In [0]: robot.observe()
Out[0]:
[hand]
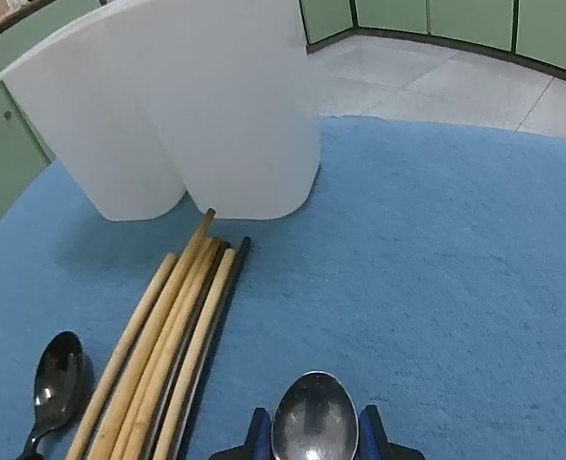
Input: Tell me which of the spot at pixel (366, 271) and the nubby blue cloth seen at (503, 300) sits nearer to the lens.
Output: The nubby blue cloth seen at (503, 300), it seems.
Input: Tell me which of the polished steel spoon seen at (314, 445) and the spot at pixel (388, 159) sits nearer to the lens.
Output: The polished steel spoon seen at (314, 445).
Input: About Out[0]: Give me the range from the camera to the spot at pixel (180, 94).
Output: About 14.2 centimeters from the camera.
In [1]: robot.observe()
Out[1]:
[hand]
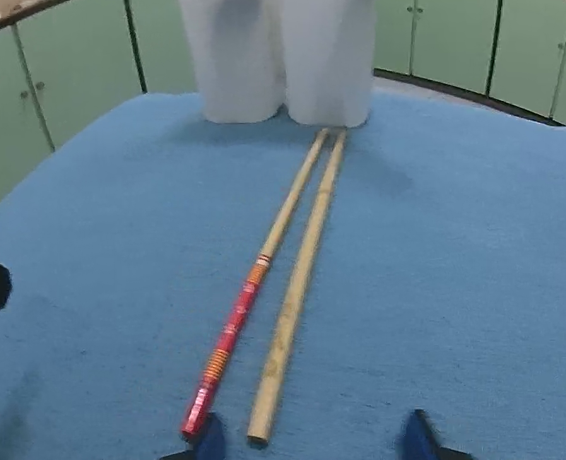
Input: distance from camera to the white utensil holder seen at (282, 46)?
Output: I'd estimate 27.4 centimeters.
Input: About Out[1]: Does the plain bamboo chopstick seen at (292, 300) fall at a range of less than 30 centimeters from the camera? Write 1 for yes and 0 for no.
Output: 1
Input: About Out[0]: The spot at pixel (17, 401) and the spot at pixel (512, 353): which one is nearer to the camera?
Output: That's the spot at pixel (512, 353).
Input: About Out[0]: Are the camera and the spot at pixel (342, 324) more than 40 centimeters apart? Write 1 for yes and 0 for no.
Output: 0
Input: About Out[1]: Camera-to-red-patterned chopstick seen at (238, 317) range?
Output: About 14.8 centimeters from the camera.
